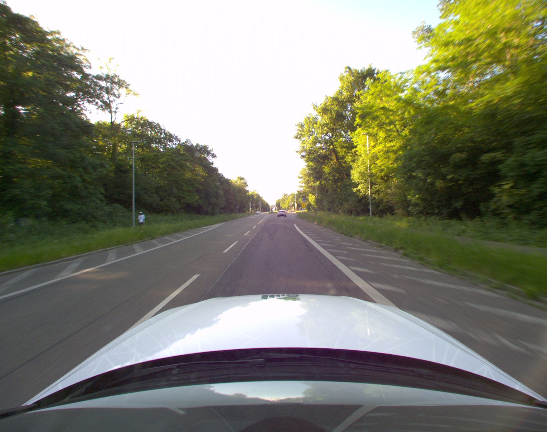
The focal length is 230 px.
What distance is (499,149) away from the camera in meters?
9.49

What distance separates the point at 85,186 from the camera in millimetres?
18637

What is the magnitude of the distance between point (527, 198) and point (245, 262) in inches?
447

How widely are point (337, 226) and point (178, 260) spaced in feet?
41.4

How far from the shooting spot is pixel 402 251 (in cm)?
842

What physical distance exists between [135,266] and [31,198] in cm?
1401

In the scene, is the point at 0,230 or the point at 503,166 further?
the point at 0,230

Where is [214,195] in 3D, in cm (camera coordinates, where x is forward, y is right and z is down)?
(5339, -1342, -463)

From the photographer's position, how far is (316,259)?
24.4 feet

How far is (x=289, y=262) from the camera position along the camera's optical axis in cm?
701

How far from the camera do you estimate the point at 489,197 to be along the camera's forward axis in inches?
446

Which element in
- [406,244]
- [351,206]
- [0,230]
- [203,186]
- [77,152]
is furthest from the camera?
[203,186]

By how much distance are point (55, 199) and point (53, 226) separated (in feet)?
14.0

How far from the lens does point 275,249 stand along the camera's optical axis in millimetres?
9425

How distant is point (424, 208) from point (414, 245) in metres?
9.67

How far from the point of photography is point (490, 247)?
5530 mm

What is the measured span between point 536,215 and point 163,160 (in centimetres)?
3765

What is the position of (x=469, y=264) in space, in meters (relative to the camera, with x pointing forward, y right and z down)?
(5.69, 4.79, 1.17)

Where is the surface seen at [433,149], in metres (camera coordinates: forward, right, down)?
(11.62, 8.13, -3.33)

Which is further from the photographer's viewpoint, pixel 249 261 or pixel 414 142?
pixel 414 142

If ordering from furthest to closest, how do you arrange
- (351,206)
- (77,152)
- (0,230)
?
(351,206) > (77,152) > (0,230)

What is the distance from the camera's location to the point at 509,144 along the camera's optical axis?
8933 mm

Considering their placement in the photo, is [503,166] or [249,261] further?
[503,166]
